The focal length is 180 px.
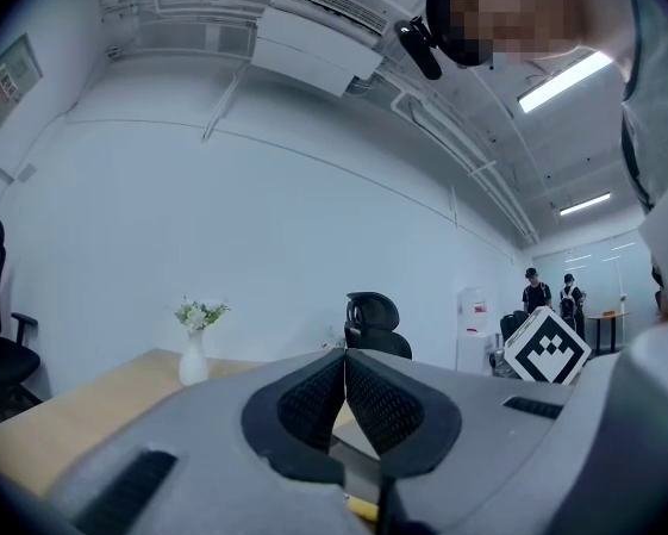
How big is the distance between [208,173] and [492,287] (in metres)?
3.475

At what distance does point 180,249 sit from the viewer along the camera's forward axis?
0.804m

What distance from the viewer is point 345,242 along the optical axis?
48.02 inches

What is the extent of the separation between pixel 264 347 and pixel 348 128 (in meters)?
1.932

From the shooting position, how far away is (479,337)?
54.73 inches

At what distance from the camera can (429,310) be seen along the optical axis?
1.453 m

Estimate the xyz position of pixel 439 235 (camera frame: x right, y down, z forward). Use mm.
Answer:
(1126, -337, 1719)

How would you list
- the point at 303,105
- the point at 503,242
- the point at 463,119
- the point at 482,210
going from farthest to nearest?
the point at 503,242 > the point at 482,210 > the point at 463,119 > the point at 303,105

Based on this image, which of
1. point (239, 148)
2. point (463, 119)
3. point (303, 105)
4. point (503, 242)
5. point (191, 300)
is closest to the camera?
point (191, 300)

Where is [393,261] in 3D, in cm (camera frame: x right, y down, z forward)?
(46.8, -4.5, 137.0)

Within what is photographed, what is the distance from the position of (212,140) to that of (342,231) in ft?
3.692

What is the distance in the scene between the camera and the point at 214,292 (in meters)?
0.851

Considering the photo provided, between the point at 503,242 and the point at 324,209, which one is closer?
the point at 324,209

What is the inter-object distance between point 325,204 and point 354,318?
802 mm

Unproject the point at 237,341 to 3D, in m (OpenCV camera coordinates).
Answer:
(-0.506, 0.390, 0.855)

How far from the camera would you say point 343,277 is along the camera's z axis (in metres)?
1.168

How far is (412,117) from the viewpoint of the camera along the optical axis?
130.3 centimetres

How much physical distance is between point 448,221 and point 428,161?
85.1 cm

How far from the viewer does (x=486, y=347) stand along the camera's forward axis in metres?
1.366

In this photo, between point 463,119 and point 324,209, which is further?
point 463,119

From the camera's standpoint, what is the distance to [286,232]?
106.2 cm

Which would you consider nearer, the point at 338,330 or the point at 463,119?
the point at 338,330

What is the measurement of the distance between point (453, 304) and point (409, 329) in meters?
0.703
